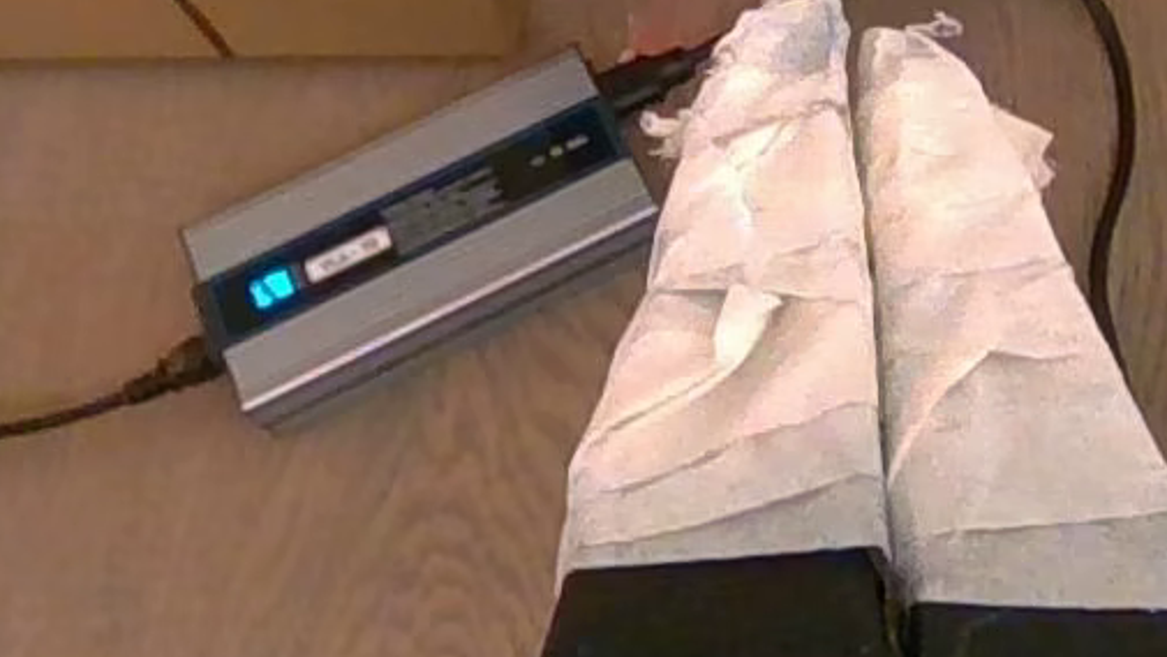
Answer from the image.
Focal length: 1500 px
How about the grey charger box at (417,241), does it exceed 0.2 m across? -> no
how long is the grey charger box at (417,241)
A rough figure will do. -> 0.23 m
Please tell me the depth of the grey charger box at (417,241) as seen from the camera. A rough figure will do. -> 0.75 m
